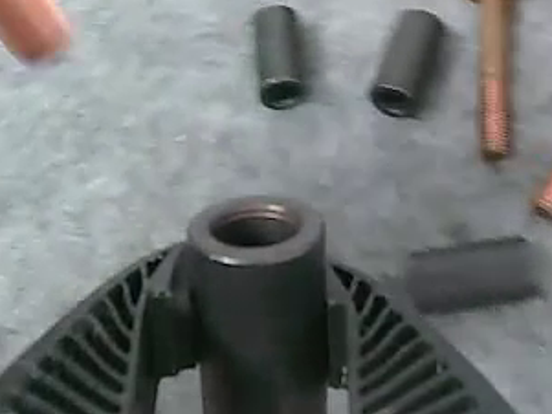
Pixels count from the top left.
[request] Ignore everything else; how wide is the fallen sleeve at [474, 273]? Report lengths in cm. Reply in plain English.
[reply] 1.8 cm, roughly.
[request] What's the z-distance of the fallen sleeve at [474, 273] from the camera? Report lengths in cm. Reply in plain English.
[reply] Looks like 23.3 cm.
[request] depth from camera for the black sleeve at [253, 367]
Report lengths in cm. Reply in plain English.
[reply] It's roughly 12.1 cm from the lens.
